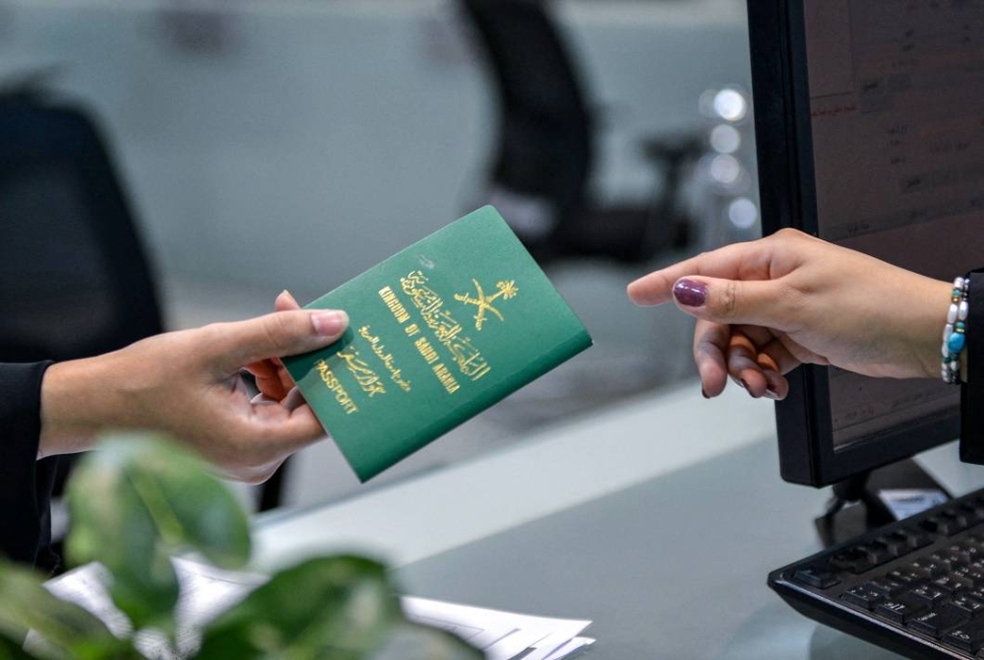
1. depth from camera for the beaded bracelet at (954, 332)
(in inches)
Looks like 33.8 inches.
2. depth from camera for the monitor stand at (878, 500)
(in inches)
Looks like 40.0 inches.
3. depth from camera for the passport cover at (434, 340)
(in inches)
Looks like 32.1 inches.
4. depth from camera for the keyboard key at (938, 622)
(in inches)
Looks like 32.1 inches.
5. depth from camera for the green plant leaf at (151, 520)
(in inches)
Looks like 22.6 inches.
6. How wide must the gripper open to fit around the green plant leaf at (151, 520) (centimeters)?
About 5.2 centimeters, judging by the image.
